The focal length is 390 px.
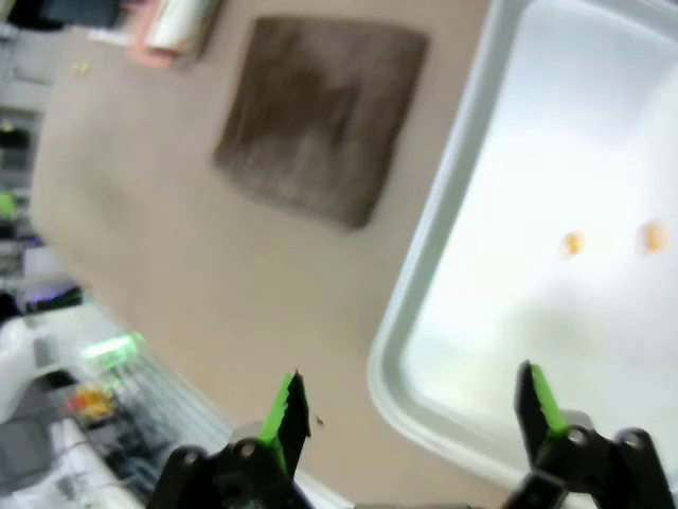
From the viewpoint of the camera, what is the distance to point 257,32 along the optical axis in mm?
306

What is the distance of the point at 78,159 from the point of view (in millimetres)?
489

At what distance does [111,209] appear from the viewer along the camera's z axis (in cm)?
44.4

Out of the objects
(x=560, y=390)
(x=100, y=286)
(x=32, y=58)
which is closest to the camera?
(x=560, y=390)

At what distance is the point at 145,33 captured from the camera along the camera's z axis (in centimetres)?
30.0

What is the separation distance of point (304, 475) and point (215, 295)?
195mm

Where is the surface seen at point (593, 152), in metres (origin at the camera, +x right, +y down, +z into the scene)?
(0.168, -0.073, 0.202)

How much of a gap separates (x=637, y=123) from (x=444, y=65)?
142 millimetres

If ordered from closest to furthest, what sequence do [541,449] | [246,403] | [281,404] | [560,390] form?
[541,449], [281,404], [560,390], [246,403]

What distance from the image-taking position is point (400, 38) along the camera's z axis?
25.0 cm

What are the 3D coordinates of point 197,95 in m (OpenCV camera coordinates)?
(-0.139, -0.174, 0.354)

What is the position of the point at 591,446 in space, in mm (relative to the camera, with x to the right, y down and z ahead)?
(64, 45, 74)

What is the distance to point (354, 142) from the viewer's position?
0.268 m

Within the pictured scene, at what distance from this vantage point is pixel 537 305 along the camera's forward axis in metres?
0.228

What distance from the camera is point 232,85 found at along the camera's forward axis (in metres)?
0.331

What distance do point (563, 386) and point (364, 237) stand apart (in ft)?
0.584

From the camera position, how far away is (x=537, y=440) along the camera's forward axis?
0.093 meters

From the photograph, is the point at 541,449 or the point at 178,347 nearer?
the point at 541,449

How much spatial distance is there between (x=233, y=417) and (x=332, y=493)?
0.417ft

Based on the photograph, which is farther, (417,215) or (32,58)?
(32,58)

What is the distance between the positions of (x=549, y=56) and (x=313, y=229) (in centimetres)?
22.1

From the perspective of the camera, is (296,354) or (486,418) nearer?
(486,418)

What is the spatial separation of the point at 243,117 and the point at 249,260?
127mm
